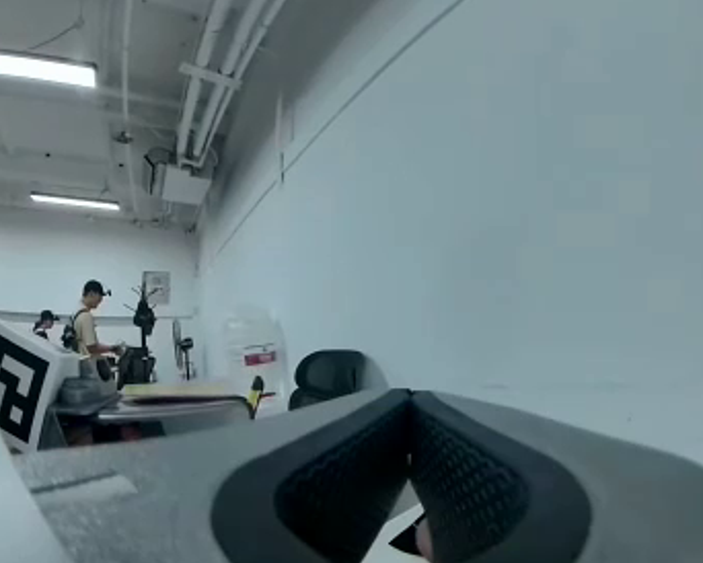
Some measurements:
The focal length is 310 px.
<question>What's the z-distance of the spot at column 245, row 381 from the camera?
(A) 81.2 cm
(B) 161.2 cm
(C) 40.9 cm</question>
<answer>B</answer>
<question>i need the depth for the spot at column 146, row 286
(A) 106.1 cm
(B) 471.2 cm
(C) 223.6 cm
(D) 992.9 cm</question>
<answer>B</answer>
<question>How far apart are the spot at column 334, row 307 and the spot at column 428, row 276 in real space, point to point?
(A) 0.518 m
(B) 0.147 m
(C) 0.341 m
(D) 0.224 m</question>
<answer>A</answer>
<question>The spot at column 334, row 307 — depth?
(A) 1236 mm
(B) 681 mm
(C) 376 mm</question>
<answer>A</answer>
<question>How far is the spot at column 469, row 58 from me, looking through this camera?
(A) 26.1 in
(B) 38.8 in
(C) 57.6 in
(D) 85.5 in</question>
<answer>A</answer>
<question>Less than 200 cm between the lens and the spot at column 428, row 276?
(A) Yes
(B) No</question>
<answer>A</answer>
